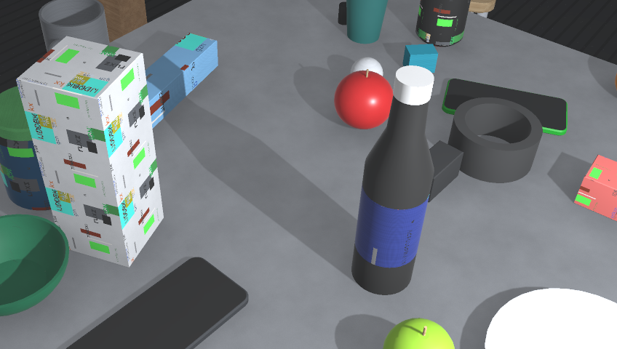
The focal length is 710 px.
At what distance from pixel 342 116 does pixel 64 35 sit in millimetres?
337

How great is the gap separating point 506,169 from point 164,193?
0.38m

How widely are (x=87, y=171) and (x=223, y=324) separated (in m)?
0.18

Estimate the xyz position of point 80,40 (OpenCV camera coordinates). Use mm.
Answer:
(-200, -118, 624)

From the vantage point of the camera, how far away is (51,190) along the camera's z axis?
656 mm

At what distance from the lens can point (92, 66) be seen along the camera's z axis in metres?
0.59

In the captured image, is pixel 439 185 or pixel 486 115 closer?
pixel 439 185

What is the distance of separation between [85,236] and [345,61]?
461 mm

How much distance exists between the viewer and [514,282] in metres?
0.70

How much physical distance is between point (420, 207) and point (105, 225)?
0.29 m

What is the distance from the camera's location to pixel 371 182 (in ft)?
1.99

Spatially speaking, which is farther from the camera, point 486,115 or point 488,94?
point 488,94

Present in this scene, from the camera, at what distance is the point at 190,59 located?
35.60 inches

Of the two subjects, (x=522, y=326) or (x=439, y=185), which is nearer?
(x=522, y=326)

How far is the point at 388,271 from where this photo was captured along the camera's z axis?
66.1 centimetres

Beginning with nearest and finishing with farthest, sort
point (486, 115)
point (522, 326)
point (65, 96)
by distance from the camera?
point (65, 96)
point (522, 326)
point (486, 115)

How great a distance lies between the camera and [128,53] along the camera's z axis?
0.61m

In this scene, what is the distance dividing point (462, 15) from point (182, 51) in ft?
1.29

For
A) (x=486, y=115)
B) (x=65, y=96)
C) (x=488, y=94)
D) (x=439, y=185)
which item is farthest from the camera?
(x=488, y=94)

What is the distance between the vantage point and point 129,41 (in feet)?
3.30

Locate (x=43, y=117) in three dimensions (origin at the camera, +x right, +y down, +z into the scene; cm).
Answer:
(-22.2, -4.8, 59.6)

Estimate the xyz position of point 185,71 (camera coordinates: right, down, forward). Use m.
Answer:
(-0.154, -0.129, 0.891)

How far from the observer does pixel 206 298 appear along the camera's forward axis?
66.1 cm
